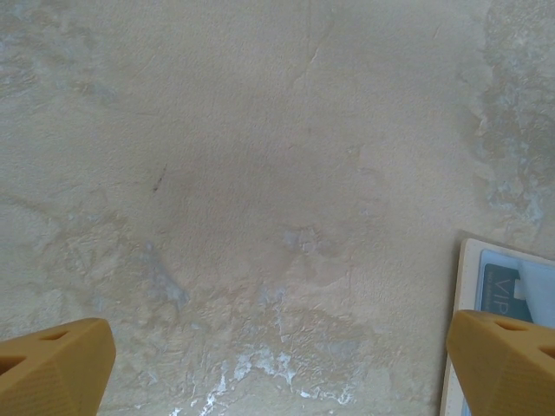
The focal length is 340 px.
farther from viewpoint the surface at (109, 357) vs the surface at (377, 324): surface at (377, 324)
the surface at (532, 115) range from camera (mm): 221
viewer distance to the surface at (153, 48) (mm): 177
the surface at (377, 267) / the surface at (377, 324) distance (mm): 30
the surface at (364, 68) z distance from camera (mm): 201
